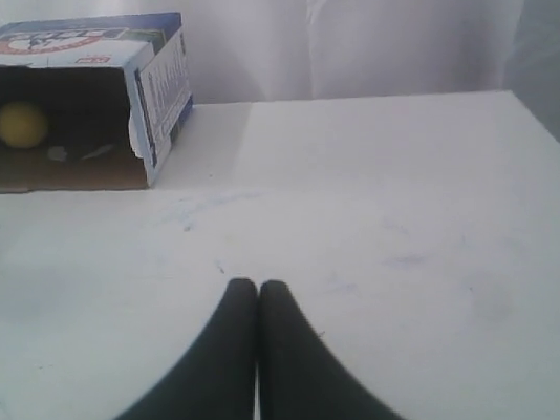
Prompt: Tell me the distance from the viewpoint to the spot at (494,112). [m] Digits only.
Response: 0.681

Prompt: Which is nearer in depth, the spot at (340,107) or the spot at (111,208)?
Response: spot at (111,208)

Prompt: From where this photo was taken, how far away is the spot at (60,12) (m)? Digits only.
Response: 0.803

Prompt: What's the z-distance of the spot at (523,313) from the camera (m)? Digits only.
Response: 0.384

